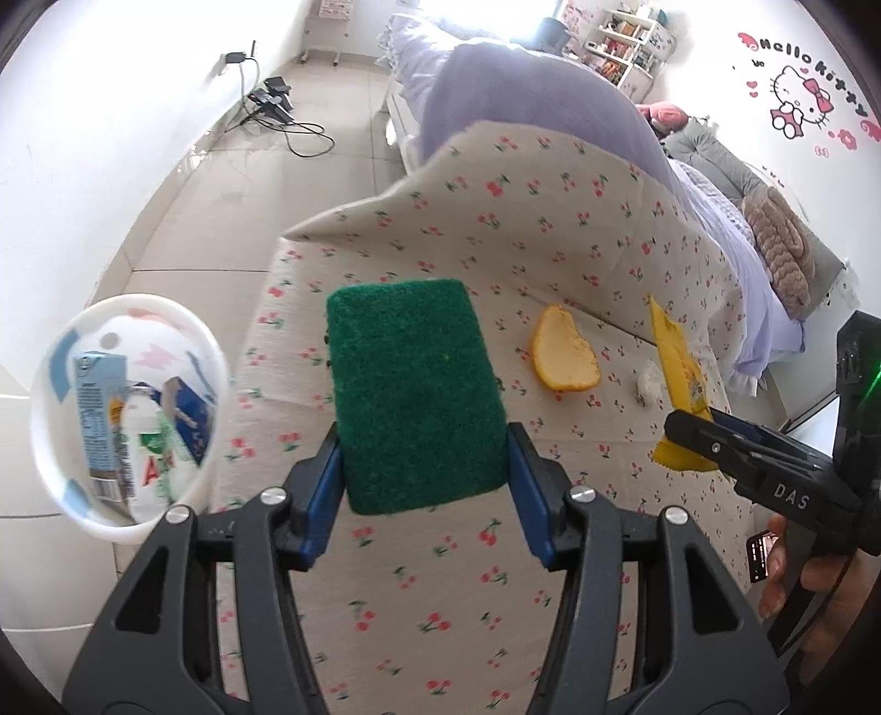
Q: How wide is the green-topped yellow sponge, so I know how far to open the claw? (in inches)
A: Looks like 2.2 inches.
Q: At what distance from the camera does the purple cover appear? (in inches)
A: That's 8.3 inches.
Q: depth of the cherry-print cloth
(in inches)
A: The camera is 9.6 inches from the cherry-print cloth.
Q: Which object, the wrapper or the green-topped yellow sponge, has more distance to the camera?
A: The wrapper, it's more distant.
